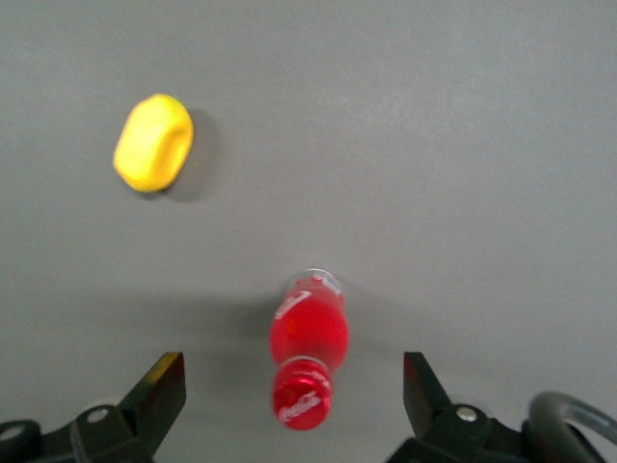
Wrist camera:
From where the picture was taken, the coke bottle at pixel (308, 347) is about 19.6 centimeters away.
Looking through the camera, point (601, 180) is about 33.2 centimeters away.
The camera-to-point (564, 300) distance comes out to 34.1 centimeters.
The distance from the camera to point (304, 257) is 33.7 centimeters.
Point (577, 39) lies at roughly 32.2 centimeters from the camera.
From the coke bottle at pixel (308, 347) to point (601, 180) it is 31.5 centimeters.
